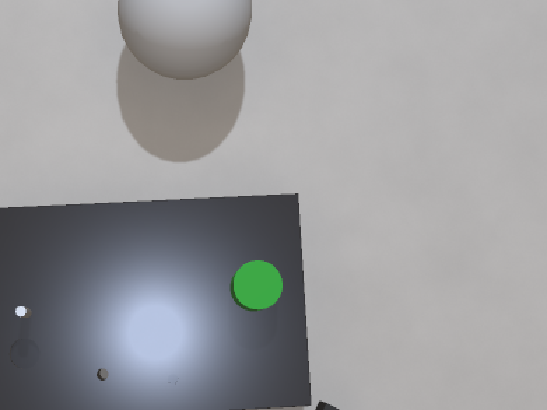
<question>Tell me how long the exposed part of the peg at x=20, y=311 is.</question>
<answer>2.1 centimeters.</answer>
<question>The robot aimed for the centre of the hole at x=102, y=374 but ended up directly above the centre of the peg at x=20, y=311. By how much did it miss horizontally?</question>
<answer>5.1 centimeters.</answer>
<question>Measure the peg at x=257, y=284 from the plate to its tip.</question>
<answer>2.3 centimeters.</answer>
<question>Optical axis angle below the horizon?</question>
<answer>79 deg.</answer>
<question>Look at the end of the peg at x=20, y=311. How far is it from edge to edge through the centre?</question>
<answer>0.5 centimeters.</answer>
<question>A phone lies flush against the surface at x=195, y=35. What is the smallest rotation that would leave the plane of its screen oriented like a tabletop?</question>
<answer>39 deg.</answer>
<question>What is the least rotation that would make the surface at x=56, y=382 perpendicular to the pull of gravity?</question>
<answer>0 deg.</answer>
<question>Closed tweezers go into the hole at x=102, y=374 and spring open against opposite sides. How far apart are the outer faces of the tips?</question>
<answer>0.6 centimeters.</answer>
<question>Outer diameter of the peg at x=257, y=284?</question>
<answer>2.5 centimeters.</answer>
